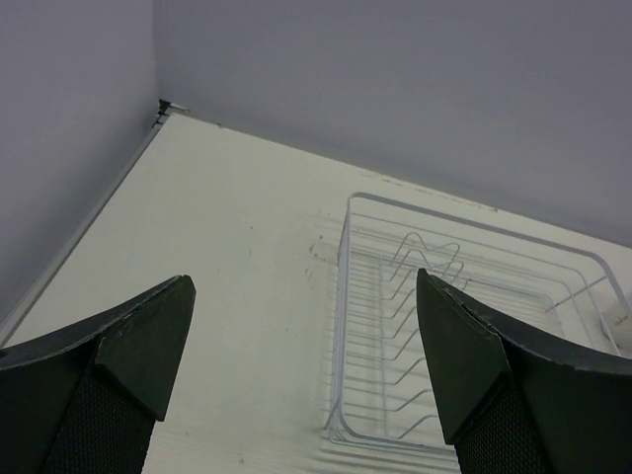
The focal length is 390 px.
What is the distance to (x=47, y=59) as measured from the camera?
1.304 feet

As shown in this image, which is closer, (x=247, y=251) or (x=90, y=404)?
(x=90, y=404)

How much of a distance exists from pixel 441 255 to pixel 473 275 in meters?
0.061

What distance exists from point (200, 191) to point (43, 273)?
0.764 feet

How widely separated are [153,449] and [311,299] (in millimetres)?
248

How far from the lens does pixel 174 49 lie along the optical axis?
0.648 metres

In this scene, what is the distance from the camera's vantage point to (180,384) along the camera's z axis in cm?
41.2

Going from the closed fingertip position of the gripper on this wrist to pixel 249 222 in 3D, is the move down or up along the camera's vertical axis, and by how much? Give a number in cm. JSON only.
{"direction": "up", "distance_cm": 5.1}

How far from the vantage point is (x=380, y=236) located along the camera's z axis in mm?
643

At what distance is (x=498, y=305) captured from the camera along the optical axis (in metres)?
0.611

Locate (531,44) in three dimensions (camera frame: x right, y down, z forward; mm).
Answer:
(319, -297, 579)

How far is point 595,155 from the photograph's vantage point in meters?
0.709

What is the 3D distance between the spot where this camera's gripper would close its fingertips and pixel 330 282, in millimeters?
406

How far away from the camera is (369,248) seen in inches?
24.27

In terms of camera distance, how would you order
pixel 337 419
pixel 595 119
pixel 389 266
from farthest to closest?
pixel 595 119 → pixel 389 266 → pixel 337 419

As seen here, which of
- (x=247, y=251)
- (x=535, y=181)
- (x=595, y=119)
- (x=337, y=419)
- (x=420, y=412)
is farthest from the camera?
(x=535, y=181)

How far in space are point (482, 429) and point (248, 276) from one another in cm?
45.6

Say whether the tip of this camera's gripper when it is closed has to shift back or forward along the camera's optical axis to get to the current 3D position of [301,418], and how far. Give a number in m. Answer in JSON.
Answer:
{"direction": "forward", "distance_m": 0.275}

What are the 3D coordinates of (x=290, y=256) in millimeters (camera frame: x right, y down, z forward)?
(-46, 24, 565)

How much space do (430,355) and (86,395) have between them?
0.100 meters

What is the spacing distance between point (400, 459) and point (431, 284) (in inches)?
14.67

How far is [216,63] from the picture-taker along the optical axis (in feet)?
2.162

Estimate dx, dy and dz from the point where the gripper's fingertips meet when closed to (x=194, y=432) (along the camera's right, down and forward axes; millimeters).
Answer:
(-121, 169, 237)

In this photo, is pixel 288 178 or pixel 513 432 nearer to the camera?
pixel 513 432

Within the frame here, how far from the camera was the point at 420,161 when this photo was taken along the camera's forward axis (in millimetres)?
763

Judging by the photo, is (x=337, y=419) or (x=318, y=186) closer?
(x=337, y=419)

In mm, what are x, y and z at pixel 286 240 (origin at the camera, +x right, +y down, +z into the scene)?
(-53, 0, 581)
